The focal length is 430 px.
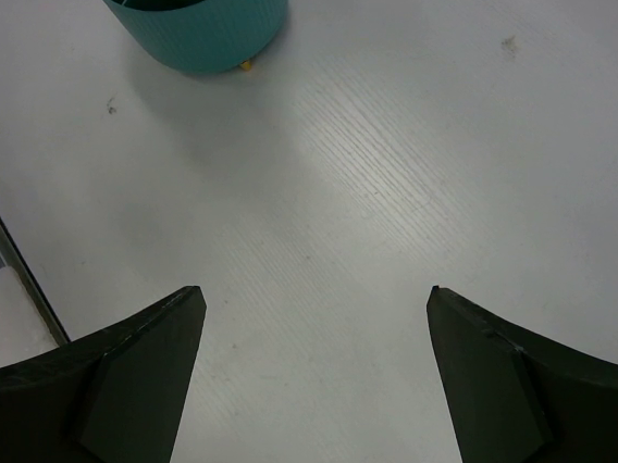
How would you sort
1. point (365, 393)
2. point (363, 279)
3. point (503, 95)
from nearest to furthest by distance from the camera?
point (365, 393) → point (363, 279) → point (503, 95)

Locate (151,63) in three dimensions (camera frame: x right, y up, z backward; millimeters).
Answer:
(-147, 157, -402)

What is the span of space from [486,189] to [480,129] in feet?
0.167

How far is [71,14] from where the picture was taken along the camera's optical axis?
0.431m

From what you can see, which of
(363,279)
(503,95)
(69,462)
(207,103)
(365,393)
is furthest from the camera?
(207,103)

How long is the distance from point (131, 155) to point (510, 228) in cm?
32.2

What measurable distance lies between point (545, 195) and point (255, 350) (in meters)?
0.250

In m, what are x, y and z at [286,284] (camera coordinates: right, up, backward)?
(-0.017, -0.041, -0.333)

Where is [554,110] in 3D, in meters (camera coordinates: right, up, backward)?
(0.196, 0.097, -0.338)

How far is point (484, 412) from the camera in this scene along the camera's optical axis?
3.79 inches

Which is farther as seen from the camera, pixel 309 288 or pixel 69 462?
pixel 309 288

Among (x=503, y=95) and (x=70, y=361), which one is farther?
(x=503, y=95)

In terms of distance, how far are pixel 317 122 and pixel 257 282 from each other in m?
0.143

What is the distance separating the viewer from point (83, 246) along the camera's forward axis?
365 mm

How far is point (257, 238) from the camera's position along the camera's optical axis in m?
0.346

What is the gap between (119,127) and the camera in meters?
0.390

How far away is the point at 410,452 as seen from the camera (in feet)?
0.958

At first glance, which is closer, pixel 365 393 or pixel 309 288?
pixel 365 393

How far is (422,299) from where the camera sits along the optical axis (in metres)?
0.316

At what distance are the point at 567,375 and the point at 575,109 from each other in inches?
13.32

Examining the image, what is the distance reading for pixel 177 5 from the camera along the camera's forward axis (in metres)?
0.342

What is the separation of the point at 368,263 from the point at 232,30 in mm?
211

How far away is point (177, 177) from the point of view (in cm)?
36.9
